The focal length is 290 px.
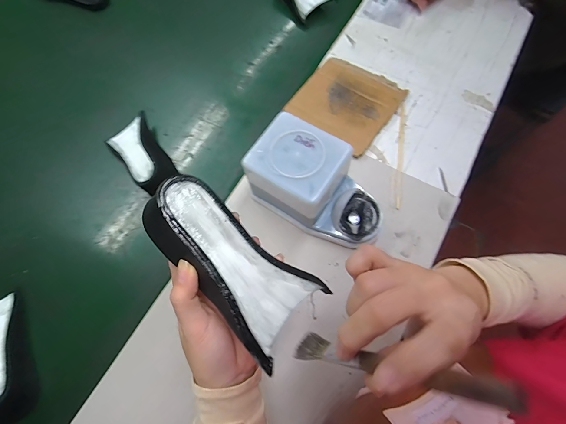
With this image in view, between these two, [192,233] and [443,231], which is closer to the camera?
[192,233]

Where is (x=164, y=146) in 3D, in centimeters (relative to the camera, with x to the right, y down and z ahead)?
(-20.6, -11.5, 51.1)

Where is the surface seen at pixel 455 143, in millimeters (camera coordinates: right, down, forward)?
(280, -111, 475)

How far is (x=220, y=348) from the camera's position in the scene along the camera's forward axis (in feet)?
0.740

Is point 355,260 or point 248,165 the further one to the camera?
point 248,165

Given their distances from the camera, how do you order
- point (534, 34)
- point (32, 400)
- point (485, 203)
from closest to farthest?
point (32, 400) → point (534, 34) → point (485, 203)

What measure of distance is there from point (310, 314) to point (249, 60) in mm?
486

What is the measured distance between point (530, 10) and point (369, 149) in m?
0.440

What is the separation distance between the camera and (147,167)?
0.443m

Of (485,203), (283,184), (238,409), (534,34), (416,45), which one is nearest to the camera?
(238,409)

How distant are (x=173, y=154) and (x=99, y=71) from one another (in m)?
0.302

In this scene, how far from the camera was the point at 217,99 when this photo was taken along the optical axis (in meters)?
0.547

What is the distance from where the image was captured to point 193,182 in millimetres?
233

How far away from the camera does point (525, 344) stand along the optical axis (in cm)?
26.7

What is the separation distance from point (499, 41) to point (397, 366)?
64.8 cm

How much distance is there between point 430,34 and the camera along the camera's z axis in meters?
0.542

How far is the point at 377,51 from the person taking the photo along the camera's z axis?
533 millimetres

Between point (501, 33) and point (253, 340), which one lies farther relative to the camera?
point (501, 33)

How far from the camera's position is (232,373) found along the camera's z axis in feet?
0.773

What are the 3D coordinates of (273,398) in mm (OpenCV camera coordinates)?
(-12, 226, 356)

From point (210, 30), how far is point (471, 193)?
1.471 m

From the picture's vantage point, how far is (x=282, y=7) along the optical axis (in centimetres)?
61.4

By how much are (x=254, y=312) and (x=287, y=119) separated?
0.256m
